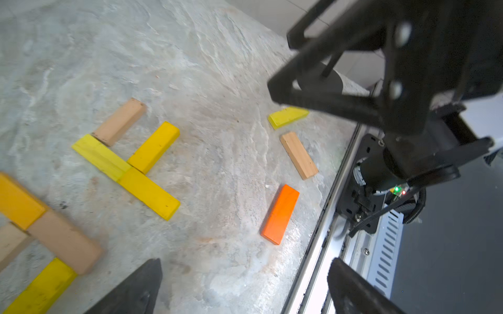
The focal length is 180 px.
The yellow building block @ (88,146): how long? 8.6 cm
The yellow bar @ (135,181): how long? 9.2 cm
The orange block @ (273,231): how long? 8.9 cm
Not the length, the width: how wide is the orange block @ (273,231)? 3.1 cm
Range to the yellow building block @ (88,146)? 26.3 cm
